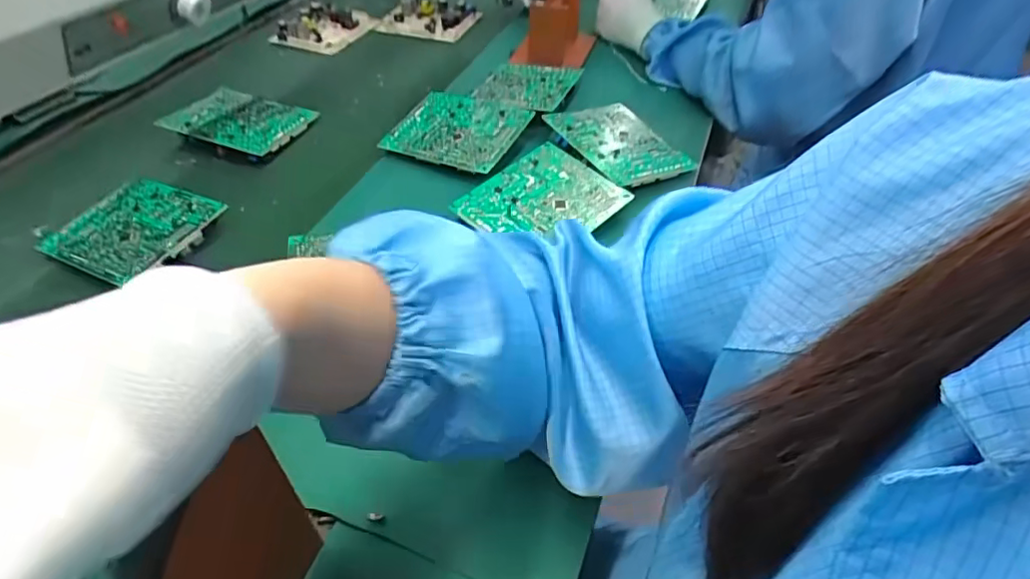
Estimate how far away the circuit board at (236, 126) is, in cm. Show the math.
Edges: (154, 124), (318, 112)
Real size ≈ 19.8 cm
Size in the image = √((318 − 154)² + (124 − 112)²) = 164 px
Focal length ≈ 590 px
Distance from the camera = focal length × real size / size in the image = 590 × 19.8 / 164 = 71.2 cm
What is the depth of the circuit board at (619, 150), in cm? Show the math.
Edges: (543, 115), (696, 166)
Real size ≈ 18.1 cm
Size in the image = √((696 − 543)² + (166 − 115)²) = 161 px
Distance from the camera = focal length × real size / size in the image = 590 × 18.1 / 161 = 66.3 cm
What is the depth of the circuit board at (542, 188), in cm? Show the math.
Edges: (451, 209), (633, 195)
Real size ≈ 18.3 cm
Size in the image = √((633 − 451)² + (209 − 195)²) = 183 px
Distance from the camera = focal length × real size / size in the image = 590 × 18.3 / 183 = 59.0 cm
